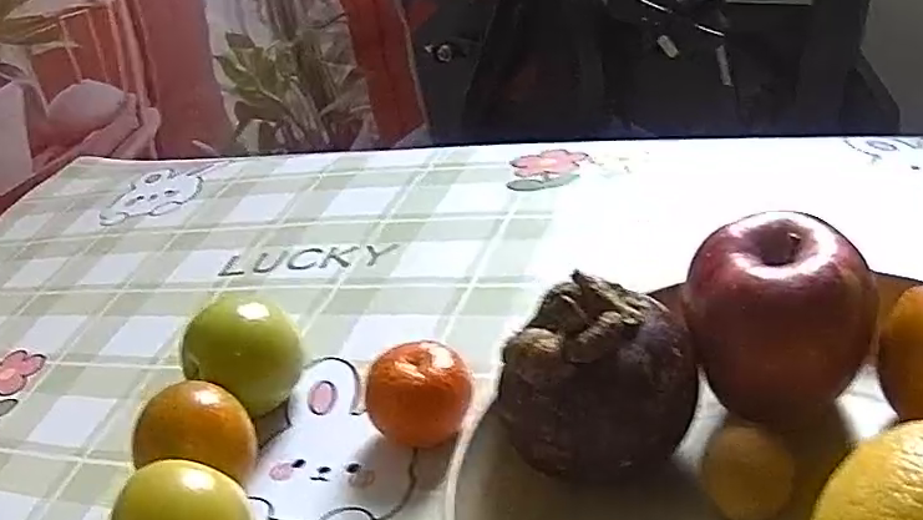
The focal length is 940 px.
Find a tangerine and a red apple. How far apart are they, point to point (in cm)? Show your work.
Tangerine: pixel (416, 395), depth: about 29.9 cm
Red apple: pixel (780, 317), depth: about 25.3 cm
Gap in the image plane: about 10.9 cm
Depth gap = 29.9 - 25.3 = 4.6 cm
Total distance = sqrt(gap in the image plane^2 + depth gap^2) = sqrt(10.9^2 + 4.6^2) = 11.8 cm
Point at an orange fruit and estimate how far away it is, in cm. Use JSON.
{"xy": [196, 429], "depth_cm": 28.4}
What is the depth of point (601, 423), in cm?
25.1
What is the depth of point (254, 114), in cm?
99.2
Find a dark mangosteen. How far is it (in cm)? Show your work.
Position in the image: (597, 379)
Edge pixels: (567, 480), (627, 288)
Span in the image = sqrt((627 - 567)^2 + (480 - 288)^2) = 201 px
Real span: about 5.6 cm
Distance from the camera = focal length * real span / span in the image = 940 * 5.6 / 201 = 26.2 cm
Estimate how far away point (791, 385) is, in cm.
25.6
